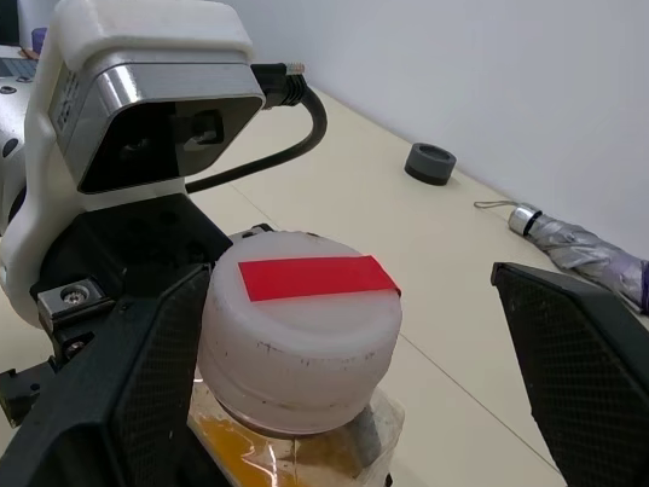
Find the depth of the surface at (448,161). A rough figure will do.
0.63 m
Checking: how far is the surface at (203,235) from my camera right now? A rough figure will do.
0.15 m
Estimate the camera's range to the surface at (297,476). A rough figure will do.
0.10 m
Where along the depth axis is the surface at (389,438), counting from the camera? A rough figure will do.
0.12 m
